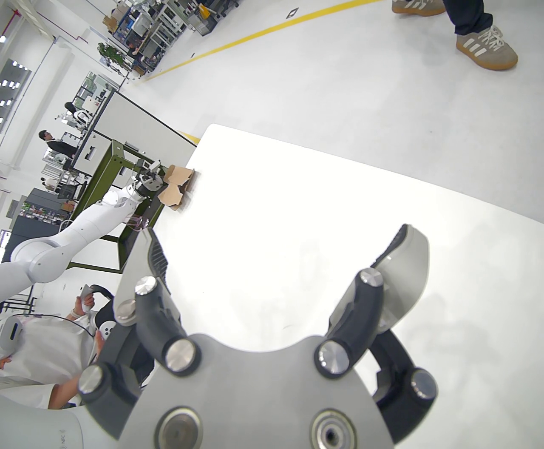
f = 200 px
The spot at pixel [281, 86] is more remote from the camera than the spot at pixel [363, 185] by 1328 mm.
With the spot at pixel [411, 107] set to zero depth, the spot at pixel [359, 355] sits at -884 mm.
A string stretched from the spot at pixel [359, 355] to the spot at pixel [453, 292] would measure 248 mm.
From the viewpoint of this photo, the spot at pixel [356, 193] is 329 mm away.
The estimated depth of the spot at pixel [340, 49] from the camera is 1389 mm.
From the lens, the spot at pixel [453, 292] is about 216 mm away.
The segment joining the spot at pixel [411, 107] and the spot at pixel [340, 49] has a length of 811 mm.
